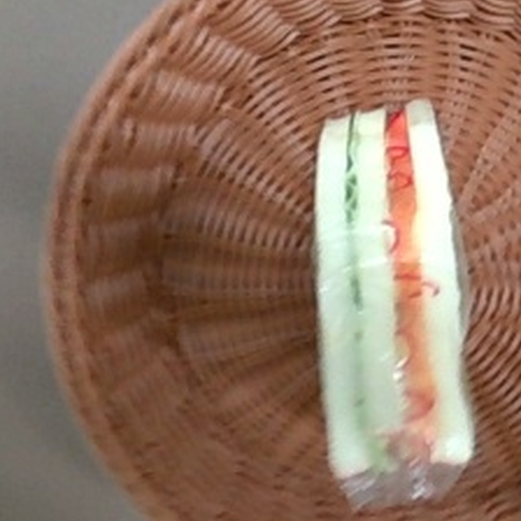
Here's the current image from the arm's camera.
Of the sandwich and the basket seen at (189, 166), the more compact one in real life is the sandwich.
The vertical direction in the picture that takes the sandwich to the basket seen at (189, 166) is up.
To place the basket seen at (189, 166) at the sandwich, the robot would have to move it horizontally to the right in the image.
